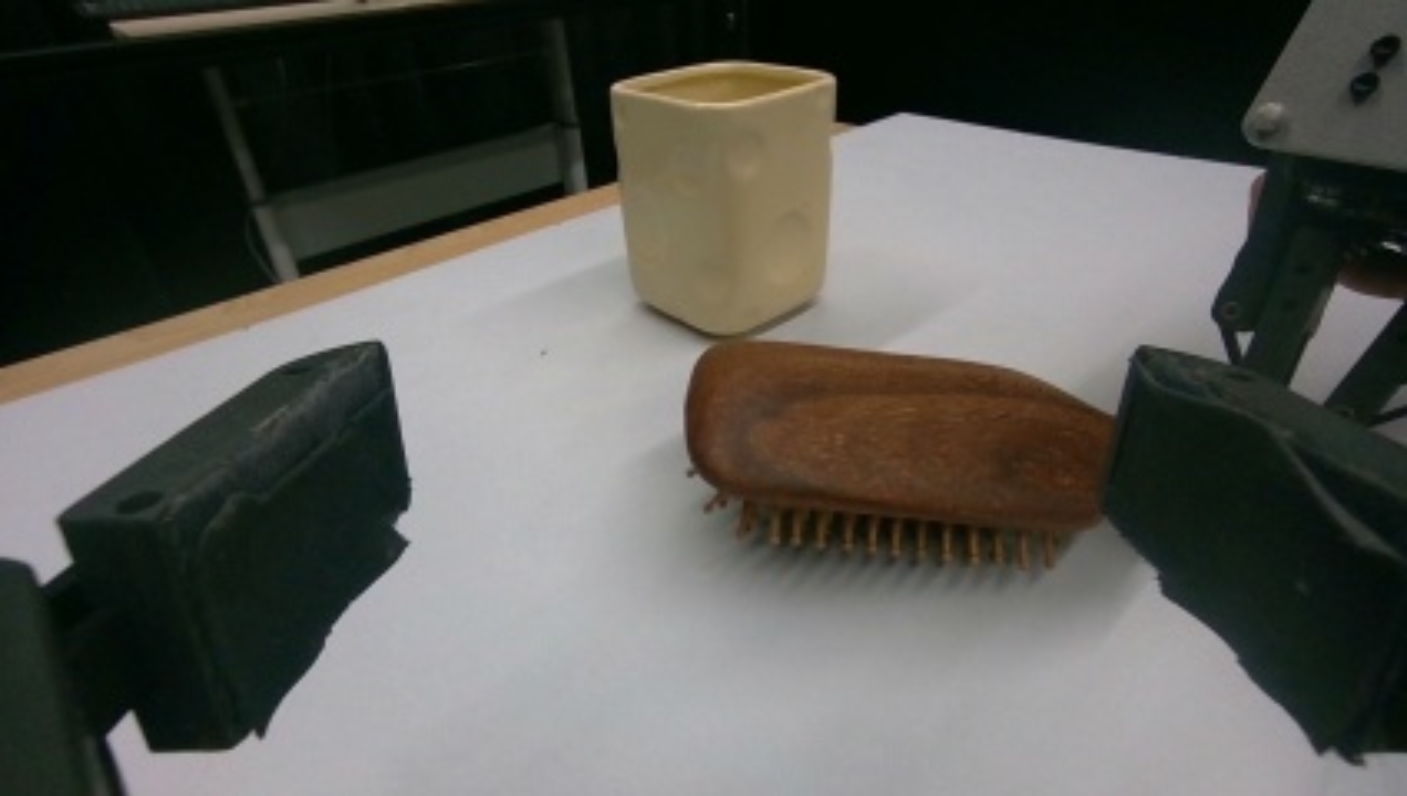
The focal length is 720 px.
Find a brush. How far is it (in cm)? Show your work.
Location: (897, 436)
Opposite edges: (884, 551), (905, 356)
Size in the image = √((905 - 884)² + (551 - 356)²) = 196 px
Physical size ≈ 6.3 cm
Distance from the camera = focal length · physical size / size in the image = 720 · 6.3 / 196 = 23.1 cm
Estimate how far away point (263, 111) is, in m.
1.44
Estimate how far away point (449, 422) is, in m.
0.30
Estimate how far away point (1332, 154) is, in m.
0.16
